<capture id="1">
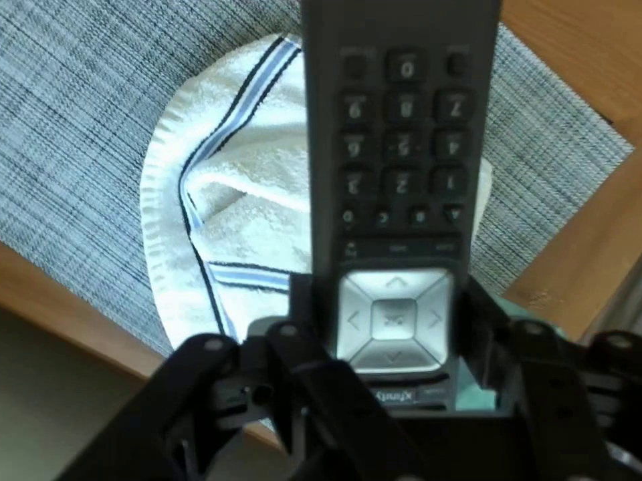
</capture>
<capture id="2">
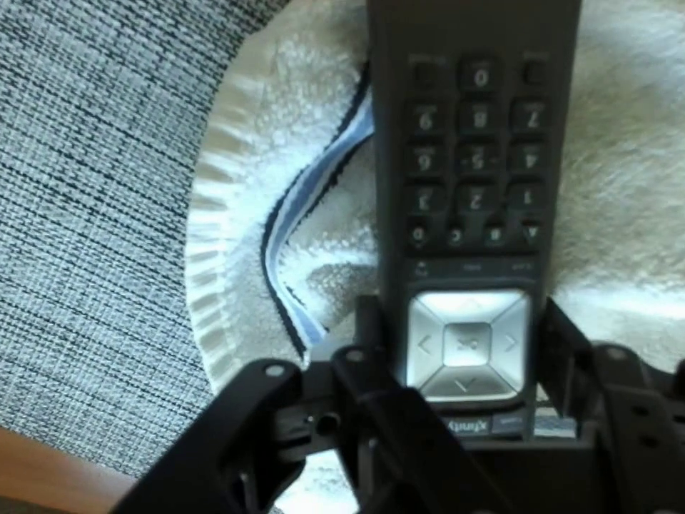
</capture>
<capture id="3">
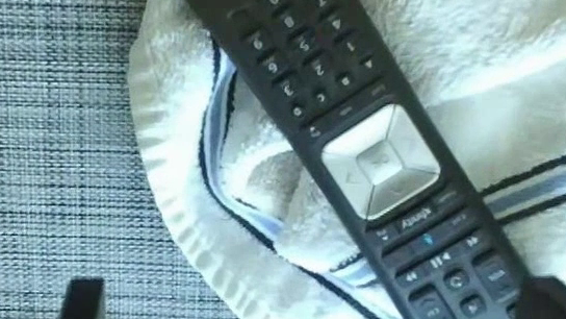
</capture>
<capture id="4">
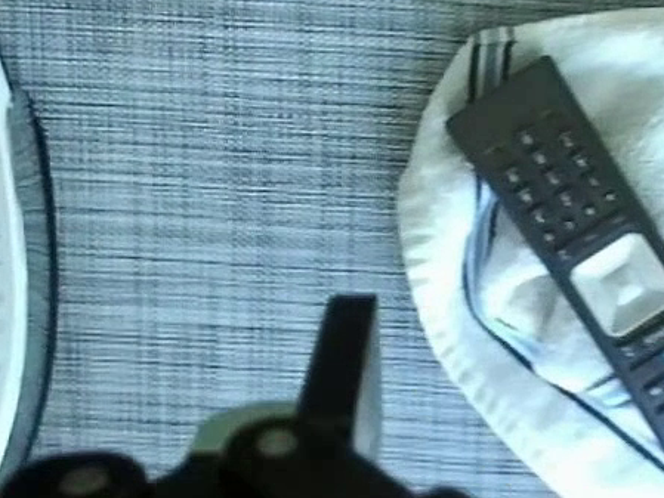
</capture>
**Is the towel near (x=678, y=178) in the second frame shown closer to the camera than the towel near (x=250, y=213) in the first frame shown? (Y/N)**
Y.

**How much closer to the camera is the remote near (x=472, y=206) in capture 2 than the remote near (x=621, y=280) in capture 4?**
29.5 cm.

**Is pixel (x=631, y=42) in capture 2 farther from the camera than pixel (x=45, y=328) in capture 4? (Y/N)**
N.

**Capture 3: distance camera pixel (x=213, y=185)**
31.0 cm.

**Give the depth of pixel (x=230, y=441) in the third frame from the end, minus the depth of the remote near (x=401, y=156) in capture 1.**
-3.5 cm.

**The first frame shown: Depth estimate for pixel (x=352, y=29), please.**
12.0 cm.

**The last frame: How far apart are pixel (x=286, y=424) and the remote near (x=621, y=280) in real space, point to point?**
32.9 cm.

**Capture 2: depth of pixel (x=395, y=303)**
14.2 cm.

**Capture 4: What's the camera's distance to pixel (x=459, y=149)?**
44.2 cm.

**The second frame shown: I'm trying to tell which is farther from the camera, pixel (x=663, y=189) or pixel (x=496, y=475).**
Pixel (x=663, y=189).

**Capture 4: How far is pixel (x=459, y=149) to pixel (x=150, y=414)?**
18.5 cm.

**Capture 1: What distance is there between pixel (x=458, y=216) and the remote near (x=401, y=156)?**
2.4 cm.

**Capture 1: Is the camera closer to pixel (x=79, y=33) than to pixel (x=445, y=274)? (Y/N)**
N.

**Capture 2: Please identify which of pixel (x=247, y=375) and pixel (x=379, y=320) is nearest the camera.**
Pixel (x=247, y=375).

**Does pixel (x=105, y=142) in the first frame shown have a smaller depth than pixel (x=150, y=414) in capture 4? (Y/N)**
Y.

